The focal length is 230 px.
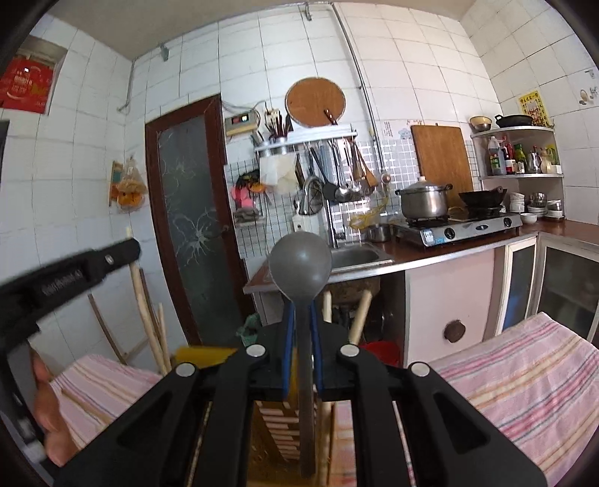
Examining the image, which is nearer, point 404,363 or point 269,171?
point 404,363

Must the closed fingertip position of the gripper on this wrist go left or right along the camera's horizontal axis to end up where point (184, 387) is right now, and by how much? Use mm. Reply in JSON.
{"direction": "left", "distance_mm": 37}

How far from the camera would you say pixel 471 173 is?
1249 mm

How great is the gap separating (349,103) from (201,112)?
38.37 inches

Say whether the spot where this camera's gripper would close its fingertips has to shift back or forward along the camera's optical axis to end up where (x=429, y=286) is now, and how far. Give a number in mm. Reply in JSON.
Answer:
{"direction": "forward", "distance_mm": 706}

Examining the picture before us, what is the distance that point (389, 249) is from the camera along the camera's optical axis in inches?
40.32

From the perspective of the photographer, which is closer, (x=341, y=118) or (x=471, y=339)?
(x=471, y=339)

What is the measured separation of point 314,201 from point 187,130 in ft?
3.33

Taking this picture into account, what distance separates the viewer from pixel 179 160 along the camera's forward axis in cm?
134.9

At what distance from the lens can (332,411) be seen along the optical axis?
0.417 ft

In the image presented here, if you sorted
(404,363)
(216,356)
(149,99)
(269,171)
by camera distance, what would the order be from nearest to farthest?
(216,356) < (404,363) < (269,171) < (149,99)

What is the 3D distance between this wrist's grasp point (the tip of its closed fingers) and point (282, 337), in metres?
0.04

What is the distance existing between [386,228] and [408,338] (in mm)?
618

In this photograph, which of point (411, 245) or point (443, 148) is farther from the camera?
point (443, 148)

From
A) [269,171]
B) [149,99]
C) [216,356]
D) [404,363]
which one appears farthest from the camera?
[149,99]

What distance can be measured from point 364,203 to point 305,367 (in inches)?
50.62

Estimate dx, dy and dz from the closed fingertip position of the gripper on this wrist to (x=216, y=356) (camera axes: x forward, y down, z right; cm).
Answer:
(2.5, 4.8, -6.5)

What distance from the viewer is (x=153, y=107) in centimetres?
126.1

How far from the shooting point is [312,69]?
119.3 cm

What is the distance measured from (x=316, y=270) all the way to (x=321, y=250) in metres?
0.01

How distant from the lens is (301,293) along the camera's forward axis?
0.418ft

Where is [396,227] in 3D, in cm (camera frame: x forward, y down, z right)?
(115.4, -9.6, 51.2)

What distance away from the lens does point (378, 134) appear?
4.087ft

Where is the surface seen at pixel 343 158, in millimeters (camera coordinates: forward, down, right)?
(1250, -502, 248)

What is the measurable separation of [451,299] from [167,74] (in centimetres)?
237.7

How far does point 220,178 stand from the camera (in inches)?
53.00

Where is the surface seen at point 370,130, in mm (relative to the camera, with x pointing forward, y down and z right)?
(1245, -704, 431)
